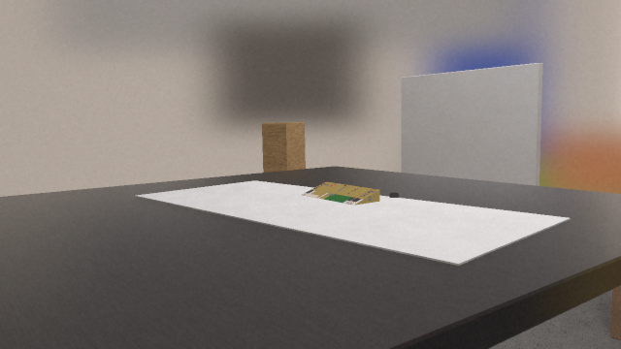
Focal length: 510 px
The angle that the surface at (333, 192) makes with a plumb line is 71°.
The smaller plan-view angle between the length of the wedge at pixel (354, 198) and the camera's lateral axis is 54°.
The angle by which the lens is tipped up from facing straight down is 84°.
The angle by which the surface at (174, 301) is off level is 0°.
